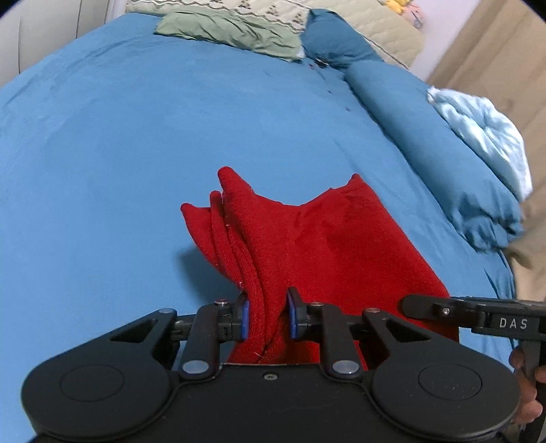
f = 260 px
### Distance from the green folded cloth near [232, 32] to the rolled blue duvet near [426, 136], in inches?
about 32.6 inches

### Distance from the spot at [485, 235] to the blue bed sheet near [136, 153], in inches?
about 32.5 inches

### Distance from the spot at [87, 157] to the spot at [92, 90], in inches?
about 9.3 inches

### Distance from the spot at [243, 59] to the spot at [379, 149], in inches?
about 22.4 inches

